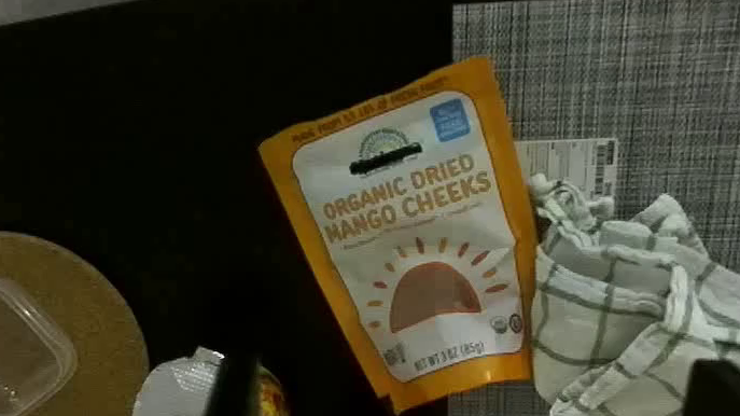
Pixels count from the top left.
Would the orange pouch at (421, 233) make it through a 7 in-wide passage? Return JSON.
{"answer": true}
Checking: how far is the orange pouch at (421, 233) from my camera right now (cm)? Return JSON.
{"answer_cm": 46.8}
